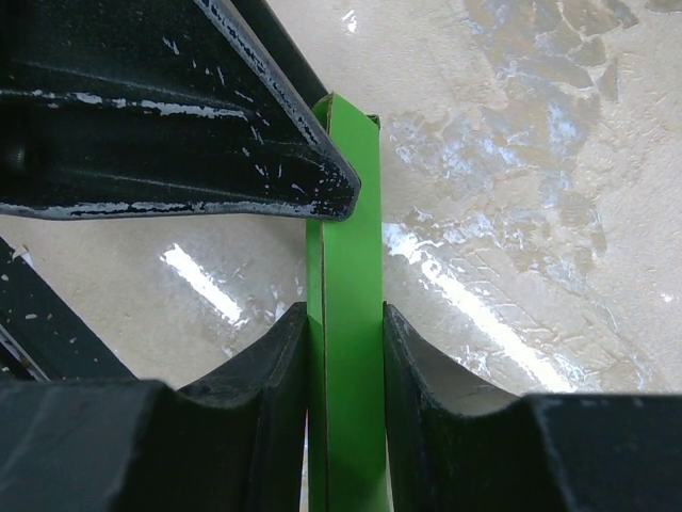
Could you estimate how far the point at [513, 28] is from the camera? 22.0 cm
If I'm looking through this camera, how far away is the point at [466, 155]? 21.3 cm
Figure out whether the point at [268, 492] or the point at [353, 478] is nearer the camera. the point at [268, 492]
